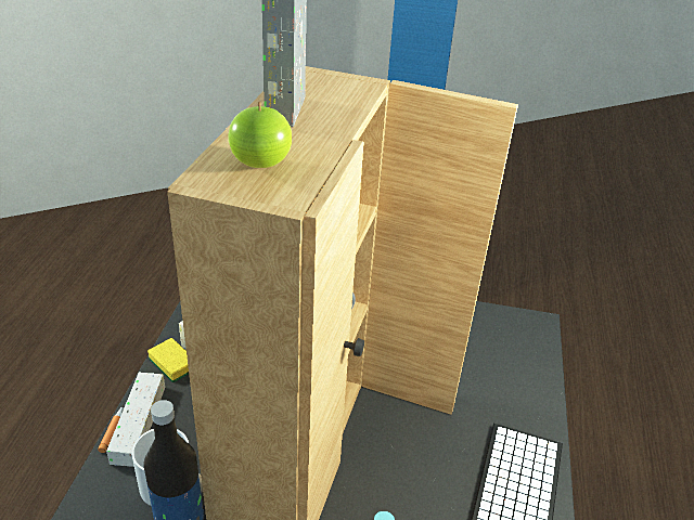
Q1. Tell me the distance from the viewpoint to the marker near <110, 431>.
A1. Looks like 1.29 meters.

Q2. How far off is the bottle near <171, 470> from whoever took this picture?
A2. The camera is 1.01 meters from the bottle near <171, 470>.

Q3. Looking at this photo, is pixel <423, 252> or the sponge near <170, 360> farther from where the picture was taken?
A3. The sponge near <170, 360> is the more distant one.

